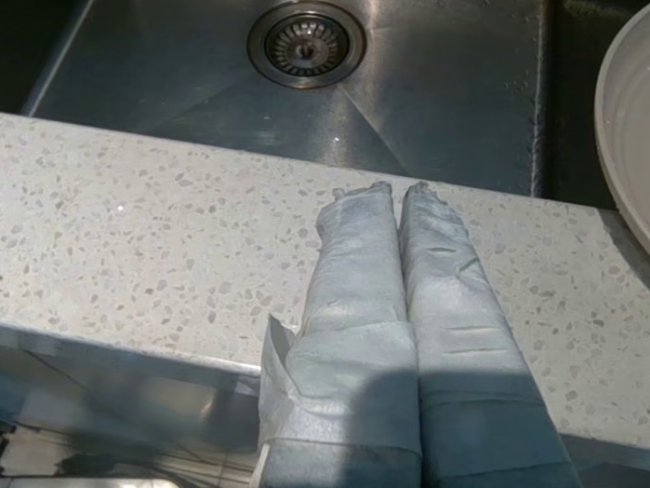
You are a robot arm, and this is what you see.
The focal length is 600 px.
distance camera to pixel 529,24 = 57.4 centimeters.
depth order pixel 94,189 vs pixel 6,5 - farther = Pixel 6,5.
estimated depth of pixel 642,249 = 24.8 centimeters.
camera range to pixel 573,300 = 23.8 centimeters.
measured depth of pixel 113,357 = 24.2 centimeters.
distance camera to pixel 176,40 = 59.1 centimeters.
